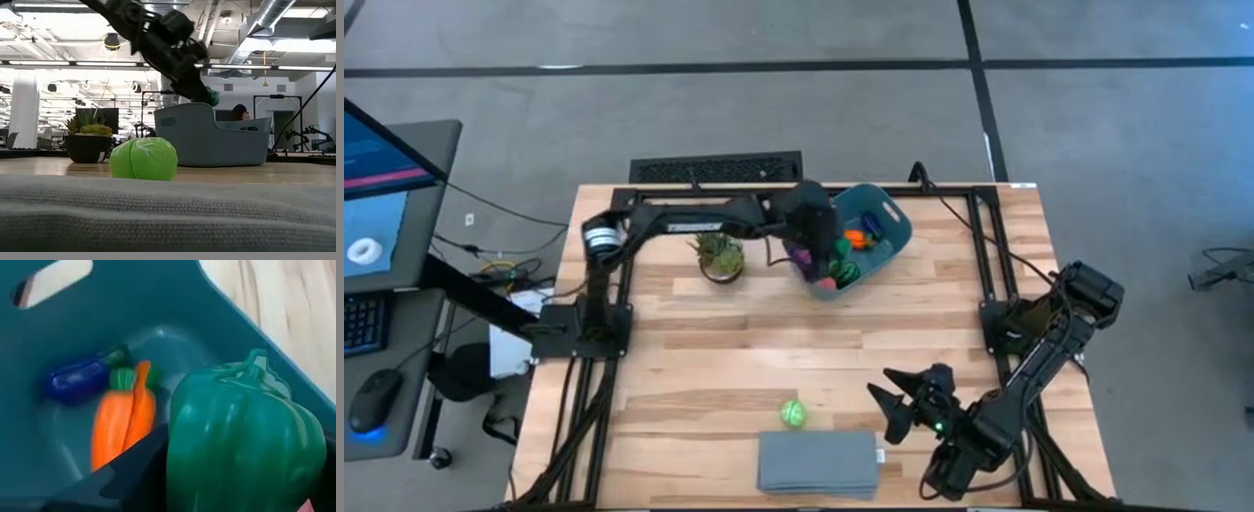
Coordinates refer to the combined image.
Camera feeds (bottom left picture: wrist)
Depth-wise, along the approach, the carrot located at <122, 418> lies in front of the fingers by 10.9 centimetres.
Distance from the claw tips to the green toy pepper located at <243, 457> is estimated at 3.8 centimetres.
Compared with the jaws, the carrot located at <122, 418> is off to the left.
